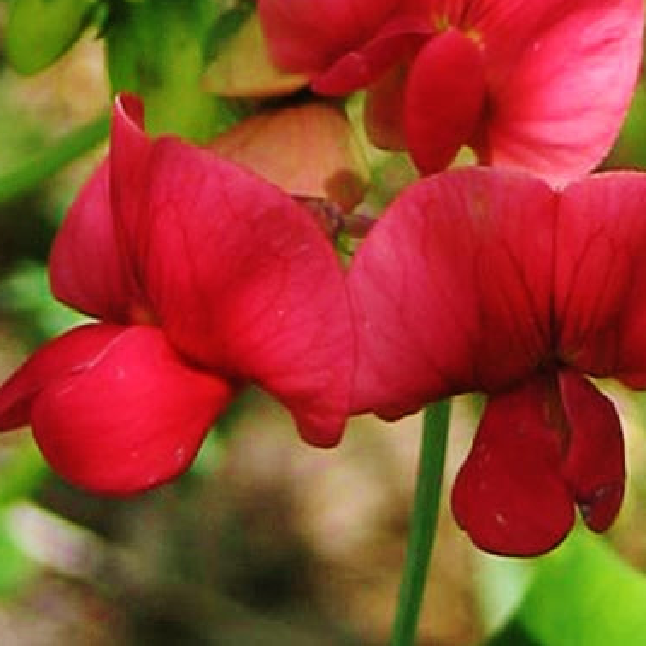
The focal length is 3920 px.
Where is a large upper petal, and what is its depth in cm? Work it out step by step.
Location: (234, 274)
Opposite edges: (115, 106), (344, 421)
Apparent span = √((344 − 115)² + (421 − 106)²) = 389 px
Physical span ≈ 1.9 cm
Distance from the camera = focal length × physical span ÷ apparent span = 3920 × 1.9 ÷ 389 = 19.1 cm
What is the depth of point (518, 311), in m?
0.19
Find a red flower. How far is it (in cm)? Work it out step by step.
Location: (180, 315)
Opposite edges: (57, 469), (276, 188)
Apparent span = √((276 − 57)² + (469 − 188)²) = 356 px
Physical span ≈ 1.8 cm
Distance from the camera = focal length × physical span ÷ apparent span = 3920 × 1.8 ÷ 356 = 19.8 cm
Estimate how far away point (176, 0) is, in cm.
22.5
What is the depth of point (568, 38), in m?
0.20
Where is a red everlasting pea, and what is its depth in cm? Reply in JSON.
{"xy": [540, 328], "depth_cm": 19.5}
